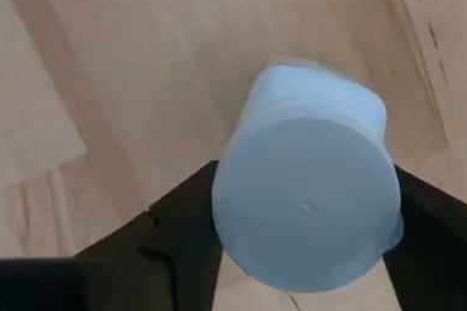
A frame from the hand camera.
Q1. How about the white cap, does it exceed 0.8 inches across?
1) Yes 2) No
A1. 1)

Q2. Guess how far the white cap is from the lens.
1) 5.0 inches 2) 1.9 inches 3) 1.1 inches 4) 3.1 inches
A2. 4)

